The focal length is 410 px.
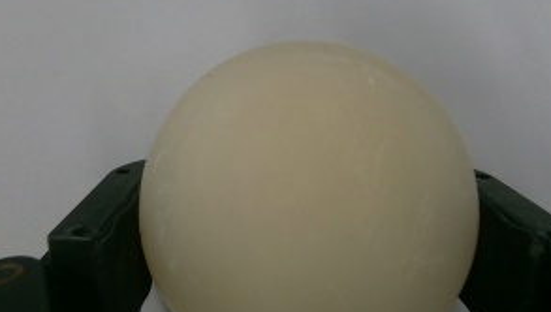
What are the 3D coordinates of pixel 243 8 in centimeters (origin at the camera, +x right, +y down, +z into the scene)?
(-1.0, -4.3, 11.9)

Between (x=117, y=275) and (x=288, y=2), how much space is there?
0.292ft

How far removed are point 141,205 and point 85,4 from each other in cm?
7.7

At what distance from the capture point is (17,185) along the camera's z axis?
10.7 cm

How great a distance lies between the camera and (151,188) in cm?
7.2

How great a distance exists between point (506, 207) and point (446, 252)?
16 mm

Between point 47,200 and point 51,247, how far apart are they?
5.3 centimetres

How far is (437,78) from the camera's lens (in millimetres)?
118

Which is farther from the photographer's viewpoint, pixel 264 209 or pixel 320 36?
pixel 320 36

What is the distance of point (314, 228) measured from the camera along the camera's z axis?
0.066 meters

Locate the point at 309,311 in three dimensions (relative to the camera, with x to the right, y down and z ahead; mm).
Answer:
(5, 25, 65)

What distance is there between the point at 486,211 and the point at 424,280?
2.1cm

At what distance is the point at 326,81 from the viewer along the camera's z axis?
0.236 feet

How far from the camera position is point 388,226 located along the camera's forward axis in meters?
0.067

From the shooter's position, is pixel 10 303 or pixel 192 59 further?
pixel 192 59

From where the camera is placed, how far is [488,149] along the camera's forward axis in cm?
11.5

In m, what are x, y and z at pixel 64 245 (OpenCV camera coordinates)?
(-0.033, 0.014, 0.061)

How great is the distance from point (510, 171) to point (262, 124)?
3.16 inches

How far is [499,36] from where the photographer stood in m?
0.121

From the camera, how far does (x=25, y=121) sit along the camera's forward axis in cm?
11.1
